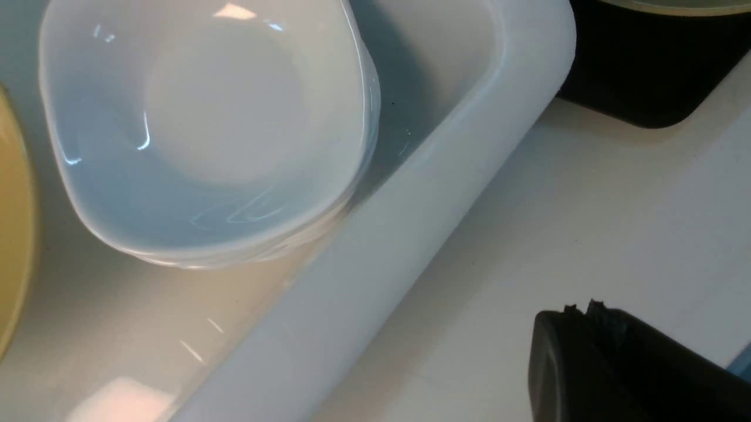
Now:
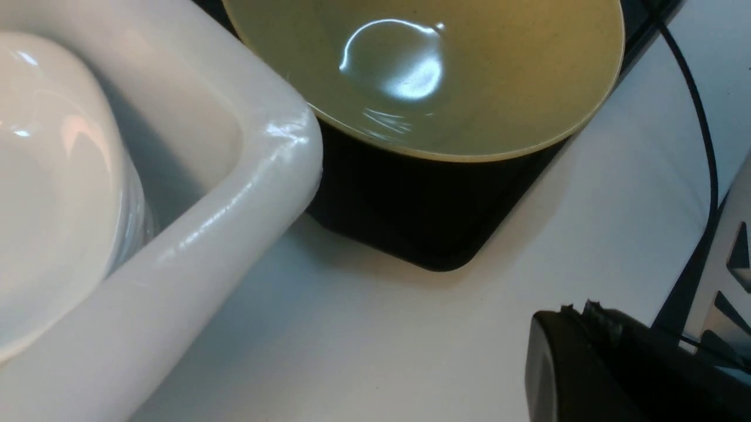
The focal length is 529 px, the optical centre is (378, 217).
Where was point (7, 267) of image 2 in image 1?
[273, 145]
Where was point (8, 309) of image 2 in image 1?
[282, 182]
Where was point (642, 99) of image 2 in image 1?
out of view
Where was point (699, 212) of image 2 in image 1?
out of view
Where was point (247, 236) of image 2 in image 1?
[503, 135]
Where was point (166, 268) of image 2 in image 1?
[436, 168]
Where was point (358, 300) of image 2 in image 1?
[559, 158]
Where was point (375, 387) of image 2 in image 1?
[573, 240]
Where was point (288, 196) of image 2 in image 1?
[541, 92]
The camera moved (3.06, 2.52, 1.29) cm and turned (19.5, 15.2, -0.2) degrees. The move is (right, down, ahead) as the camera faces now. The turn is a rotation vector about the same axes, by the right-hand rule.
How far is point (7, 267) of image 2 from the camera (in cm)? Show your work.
In image 1: (273, 145)
Lens distortion: small
Without the rotation = (273, 145) rotated by (-19.5, -15.2, 0.2) degrees = (111, 329)
Disparity in x = 111 − 7 = 104 px
Pixels from centre = 111 − 378 = -267 px
Depth = (focal length × move right − pixels from centre × move ahead) / disparity = (529 × 3.06 − (-267) × 1.29) / 104 = (1618.74 − (-344.43)) / 104 = 1963.17 / 104 = 18.9 cm
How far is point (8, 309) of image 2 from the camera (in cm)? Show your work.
In image 1: (282, 182)
Lens distortion: small
Without the rotation = (282, 182) rotated by (-19.5, -15.2, 0.2) degrees = (117, 372)
Disparity in x = 117 − 8 = 109 px
Pixels from centre = 117 − 378 = -261 px
Depth = (focal length × move right − pixels from centre × move ahead) / disparity = (529 × 3.06 − (-261) × 1.29) / 109 = (1618.74 − (-336.69)) / 109 = 1955.43 / 109 = 17.9 cm
